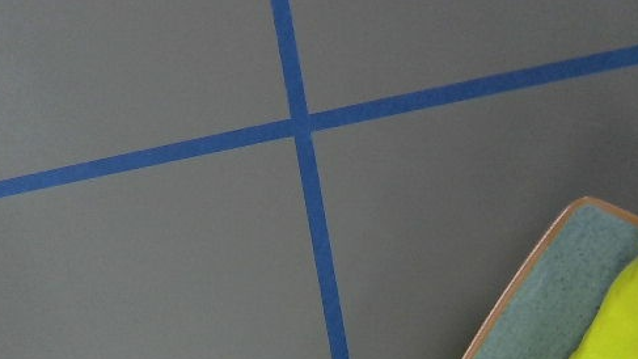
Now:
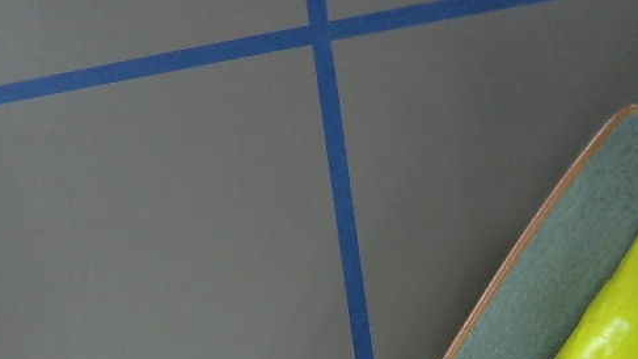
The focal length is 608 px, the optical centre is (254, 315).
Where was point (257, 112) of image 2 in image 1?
[245, 197]
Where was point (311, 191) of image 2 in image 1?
[296, 269]
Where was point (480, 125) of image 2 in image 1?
[451, 205]
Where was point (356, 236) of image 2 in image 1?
[340, 309]
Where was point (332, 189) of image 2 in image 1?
[316, 266]
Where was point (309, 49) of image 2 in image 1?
[291, 140]
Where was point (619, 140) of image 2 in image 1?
[573, 228]
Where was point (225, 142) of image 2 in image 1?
[216, 225]
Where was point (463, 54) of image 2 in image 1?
[433, 141]
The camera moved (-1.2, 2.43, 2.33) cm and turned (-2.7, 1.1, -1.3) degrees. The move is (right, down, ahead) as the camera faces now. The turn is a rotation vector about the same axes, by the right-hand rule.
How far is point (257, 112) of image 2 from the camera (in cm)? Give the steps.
In image 1: (245, 197)
Lens distortion: small
Without the rotation = (245, 197) rotated by (2.7, -1.1, 1.3) degrees = (236, 167)
Shift in y = 167 - 112 = 55 px
Pixels from centre = 167 - 315 = -148 px
Depth = (focal length · move down - pixels from centre · move ahead) / shift = (608 · 2.43 - (-148) · 2.33) / 55 = (1477.44 - (-344.84)) / 55 = 1822.28 / 55 = 33.1 cm
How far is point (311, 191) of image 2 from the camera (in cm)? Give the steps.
In image 1: (296, 269)
Lens distortion: small
Without the rotation = (296, 269) rotated by (2.7, -1.1, 1.3) degrees = (286, 241)
Shift in y = 241 - 191 = 50 px
Pixels from centre = 241 - 315 = -74 px
Depth = (focal length · move down - pixels from centre · move ahead) / shift = (608 · 2.43 - (-74) · 2.33) / 50 = (1477.44 - (-172.42)) / 50 = 1649.86 / 50 = 33.0 cm
